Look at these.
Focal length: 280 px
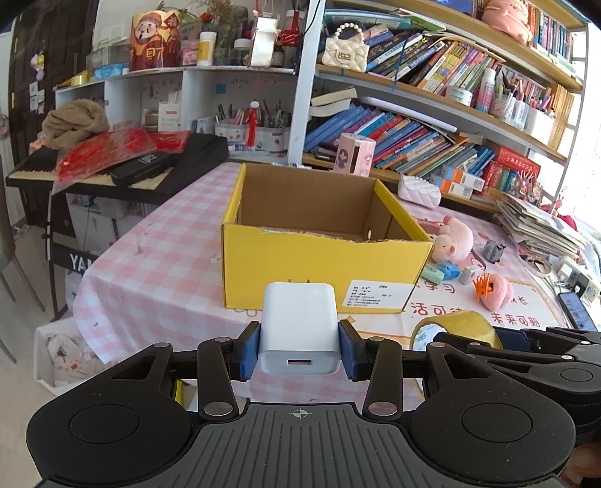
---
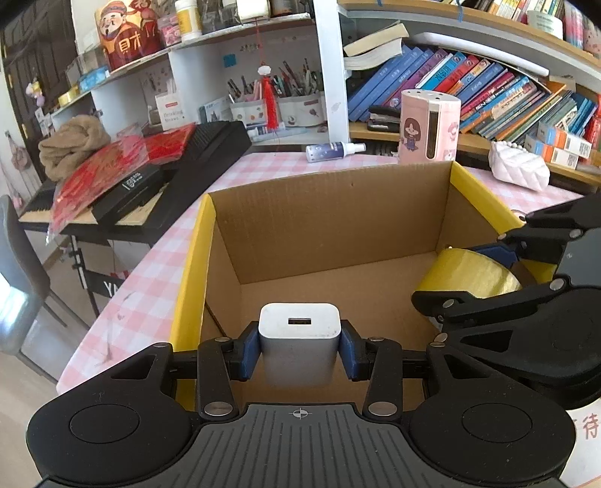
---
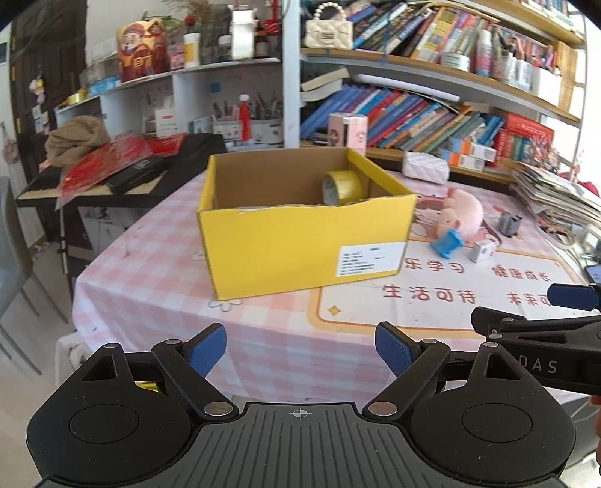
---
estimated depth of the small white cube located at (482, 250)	375 millimeters
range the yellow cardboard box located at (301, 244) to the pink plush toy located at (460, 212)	287 millimeters
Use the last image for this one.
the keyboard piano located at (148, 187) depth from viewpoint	588 millimeters
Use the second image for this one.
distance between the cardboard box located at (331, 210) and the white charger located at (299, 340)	155 millimeters
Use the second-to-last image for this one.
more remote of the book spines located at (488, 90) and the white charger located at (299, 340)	The book spines
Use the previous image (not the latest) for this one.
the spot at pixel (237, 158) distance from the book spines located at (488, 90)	573 millimeters
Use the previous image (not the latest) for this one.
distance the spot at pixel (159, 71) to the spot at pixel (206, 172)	677 millimeters
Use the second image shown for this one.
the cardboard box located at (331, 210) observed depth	253 millimeters
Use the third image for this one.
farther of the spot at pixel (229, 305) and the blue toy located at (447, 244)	The blue toy located at (447, 244)
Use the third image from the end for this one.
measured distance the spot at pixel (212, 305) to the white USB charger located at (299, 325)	230 millimeters
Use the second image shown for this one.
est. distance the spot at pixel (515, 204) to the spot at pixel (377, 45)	384 millimeters
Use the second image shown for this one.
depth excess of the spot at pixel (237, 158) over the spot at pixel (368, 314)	324 millimeters
